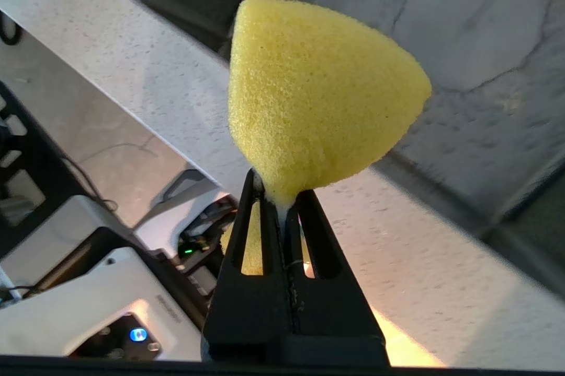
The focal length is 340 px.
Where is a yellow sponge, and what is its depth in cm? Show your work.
Pixel: (329, 87)
Opposite edges: (230, 130), (383, 35)
Span in pixels = sqrt((383 - 230)**2 + (130 - 35)**2) = 180 px
Actual span ~ 4.9 cm
Depth = focal length * actual span / span in pixels = 340 * 4.9 / 180 = 9.3 cm
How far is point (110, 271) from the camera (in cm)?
35.6
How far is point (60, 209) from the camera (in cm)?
42.6
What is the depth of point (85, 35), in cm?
36.6
